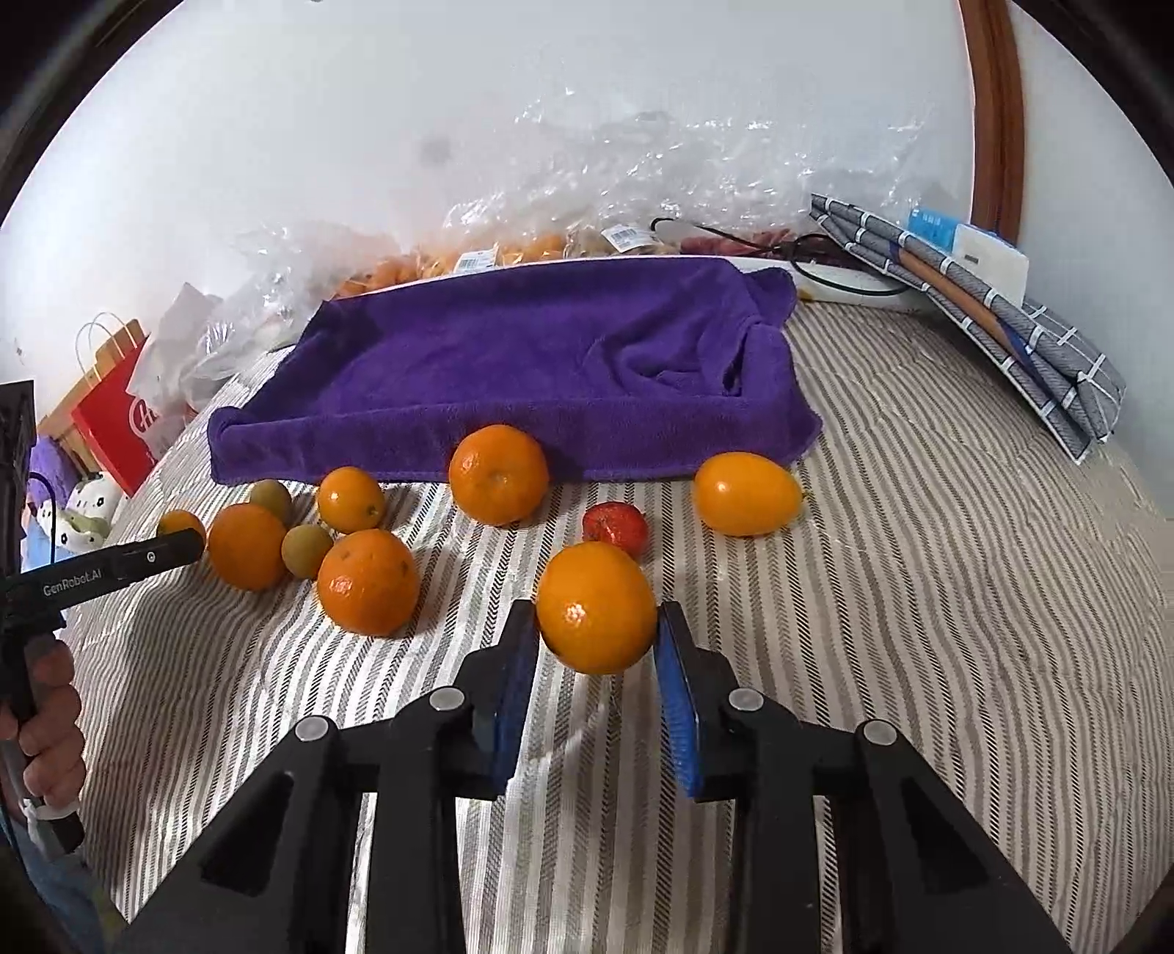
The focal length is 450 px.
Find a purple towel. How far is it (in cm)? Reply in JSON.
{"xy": [637, 369], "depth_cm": 24.4}
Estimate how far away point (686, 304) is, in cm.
29.2
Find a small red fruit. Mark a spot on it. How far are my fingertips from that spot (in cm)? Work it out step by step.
Where the fingertips would meet: at (598, 623), depth: about 12.9 cm
Small red fruit: at (613, 521), depth: about 15.8 cm
Forward = object depth - fingertip depth = 15.8 - 12.9 = 2.9 cm
Right of the fingertips: about 0.5 cm
Down from the fingertips: about -2.9 cm
Total distance = sqrt(forward^2 + right^2 + down^2) = sqrt(2.9^2 + 0.5^2 + (-2.9)^2) = 4.1 cm
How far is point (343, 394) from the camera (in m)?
0.291
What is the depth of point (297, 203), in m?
0.419
